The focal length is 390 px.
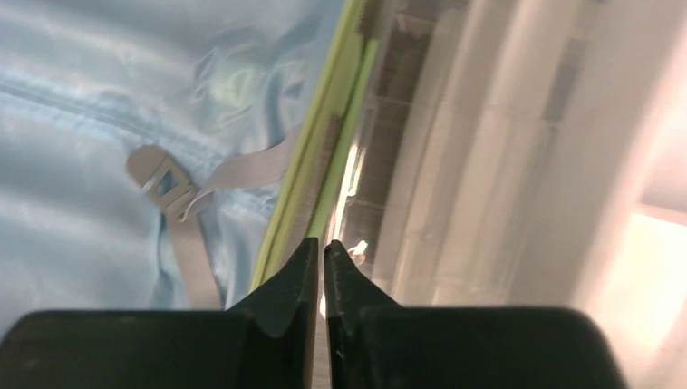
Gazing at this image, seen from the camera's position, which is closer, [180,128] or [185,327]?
[185,327]

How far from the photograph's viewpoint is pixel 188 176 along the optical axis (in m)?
0.294

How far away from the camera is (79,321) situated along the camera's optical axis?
0.032 metres

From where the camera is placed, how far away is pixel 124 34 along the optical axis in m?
0.265

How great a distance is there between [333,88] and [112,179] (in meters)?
0.199

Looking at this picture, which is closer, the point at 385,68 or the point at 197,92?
the point at 197,92

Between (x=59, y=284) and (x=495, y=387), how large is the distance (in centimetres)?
37.1

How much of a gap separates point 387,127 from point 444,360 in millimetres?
294

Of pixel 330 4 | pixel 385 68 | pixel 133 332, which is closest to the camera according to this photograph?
pixel 133 332

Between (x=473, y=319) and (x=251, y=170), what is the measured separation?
237 mm

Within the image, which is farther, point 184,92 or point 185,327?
point 184,92

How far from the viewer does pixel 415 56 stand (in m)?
0.307

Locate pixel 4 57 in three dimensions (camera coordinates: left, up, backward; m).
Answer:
(0.240, 0.097, -0.266)

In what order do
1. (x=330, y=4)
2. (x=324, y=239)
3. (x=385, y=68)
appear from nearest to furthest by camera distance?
(x=324, y=239) → (x=330, y=4) → (x=385, y=68)

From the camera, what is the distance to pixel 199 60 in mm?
266

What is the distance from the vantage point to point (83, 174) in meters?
0.286

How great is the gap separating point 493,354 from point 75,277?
1.169 feet

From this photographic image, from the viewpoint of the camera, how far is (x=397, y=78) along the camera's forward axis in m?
0.308

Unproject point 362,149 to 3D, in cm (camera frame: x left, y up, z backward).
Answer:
(-1.5, 3.6, -31.7)

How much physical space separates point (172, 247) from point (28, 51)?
17.1cm

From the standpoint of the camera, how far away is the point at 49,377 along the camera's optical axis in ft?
0.095

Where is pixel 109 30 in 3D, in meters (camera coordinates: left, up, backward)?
(0.162, 0.114, -0.263)

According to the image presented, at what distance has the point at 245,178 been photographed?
26.1 cm
